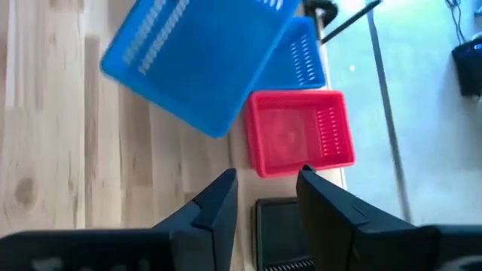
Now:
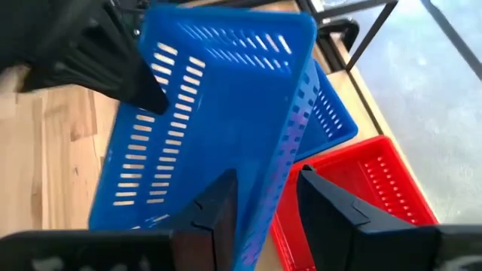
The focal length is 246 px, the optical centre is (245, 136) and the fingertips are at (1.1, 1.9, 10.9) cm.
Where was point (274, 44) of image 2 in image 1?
out of view
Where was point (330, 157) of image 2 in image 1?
[294, 96]
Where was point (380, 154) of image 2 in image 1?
[332, 105]
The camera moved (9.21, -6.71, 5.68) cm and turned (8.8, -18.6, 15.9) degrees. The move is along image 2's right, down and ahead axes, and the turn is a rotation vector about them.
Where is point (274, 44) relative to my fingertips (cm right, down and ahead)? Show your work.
Match in image 1: out of view, so can't triangulate
Estimated depth ~ 14.1 cm
Right of the camera = (x - centre x) * depth / focal length = (274 - 245) * 14.1 / 246 = 1.7 cm
Down from the camera = (y - centre y) * depth / focal length = (44 - 136) * 14.1 / 246 = -5.3 cm
From the fingertips = (right, down, depth) - fingertips = (1.7, -5.3, 14.1) - (1.1, 1.9, 10.9) = (0.6, -7.2, 3.2) cm
Between the fingers? no
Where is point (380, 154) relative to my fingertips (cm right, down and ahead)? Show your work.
Match in image 1: (332, 105)
Lens distortion: small
Without the rotation = (332, 105) rotated by (-8.8, 18.6, -15.9) degrees = (425, 102)
Disparity in y = 102 - 154 = -52 px
Pixels from centre = 102 - 136 = -34 px
Depth = (focal length * move down - pixels from centre * move ahead) / disparity = (246 * (-6.71) - (-34) * 5.68) / (-52) = (-1650.66 - (-193.12)) / (-52) = -1457.54 / (-52) = 28.0 cm
Right of the camera ~ 15.5 cm
Down from the camera ~ 2.1 cm
From the fingertips = (right, down, depth) - fingertips = (15.5, 2.1, 28.0) - (1.1, 1.9, 10.9) = (14.4, 0.2, 17.1) cm
Between the fingers? no
